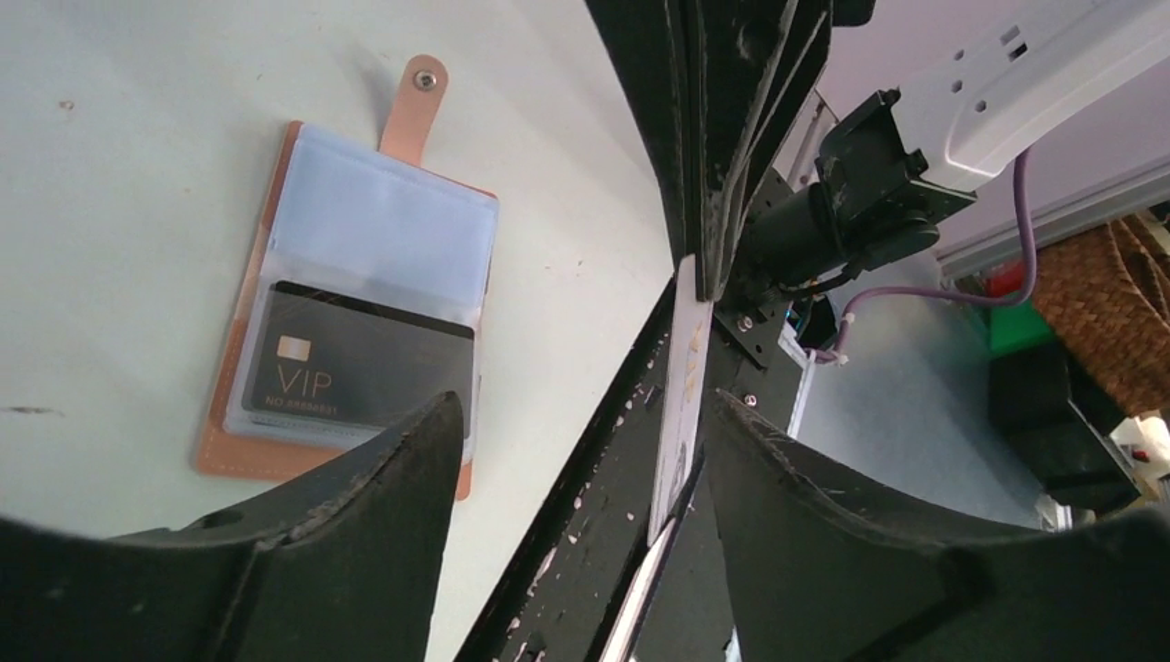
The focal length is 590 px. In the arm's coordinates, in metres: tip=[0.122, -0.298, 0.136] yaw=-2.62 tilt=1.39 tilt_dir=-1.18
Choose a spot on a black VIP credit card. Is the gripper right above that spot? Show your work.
Black VIP credit card: pixel (362, 362)
Spot straight below the gripper: (398, 491)
Gap right in the picture ≈ -0.027 m
Gap up in the picture ≈ 0.045 m
Picture right, in the arm's axes = (cos(yaw), sin(yaw)) = (cos(-2.62), sin(-2.62)) = (-0.867, -0.498)
Picture up, in the arm's axes = (-sin(yaw), cos(yaw)) = (0.498, -0.867)
Move = gap right × picture right + gap up × picture up = -0.027 × (-0.867, -0.498) + 0.045 × (0.498, -0.867) = (0.046, -0.026) m
Goal = tip + move = (0.122, -0.298) + (0.046, -0.026) = (0.168, -0.324) m
Distance to move = √(0.046² + (-0.026)²) = 0.053 m
Lined up (within 0.02 m)? 0.053 ≥ 0.02, so no
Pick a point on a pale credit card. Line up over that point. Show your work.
Pale credit card: pixel (683, 373)
Spot straight below the gripper: (398, 491)
Gap right in the picture ≈ 0.036 m
Gap up in the picture ≈ 0.017 m
Picture right, in the arm's axes = (cos(yaw), sin(yaw)) = (cos(-2.62), sin(-2.62)) = (-0.867, -0.498)
Picture up, in the arm's axes = (-sin(yaw), cos(yaw)) = (0.498, -0.867)
Move = gap right × picture right + gap up × picture up = 0.036 × (-0.867, -0.498) + 0.017 × (0.498, -0.867) = (-0.023, -0.033) m
Goal = tip + move = (0.122, -0.298) + (-0.023, -0.033) = (0.099, -0.331) m
Distance to move = √((-0.023)² + (-0.033)²) = 0.040 m
Lined up before moving (within 0.02 m)? 0.040 ≥ 0.02, so no
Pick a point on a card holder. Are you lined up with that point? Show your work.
Card holder: pixel (362, 228)
Spot straight below the gripper: (398, 491)
Gap right in the picture ≈ -0.038 m
Gap up in the picture ≈ 0.107 m
Picture right, in the arm's axes = (cos(yaw), sin(yaw)) = (cos(-2.62), sin(-2.62)) = (-0.867, -0.498)
Picture up, in the arm's axes = (-sin(yaw), cos(yaw)) = (0.498, -0.867)
Move = gap right × picture right + gap up × picture up = -0.038 × (-0.867, -0.498) + 0.107 × (0.498, -0.867) = (0.086, -0.074) m
Goal = tip + move = (0.122, -0.298) + (0.086, -0.074) = (0.208, -0.372) m
Distance to move = √(0.086² + (-0.074)²) = 0.113 m
Lined up (within 0.02 m)? 0.113 ≥ 0.02, so no
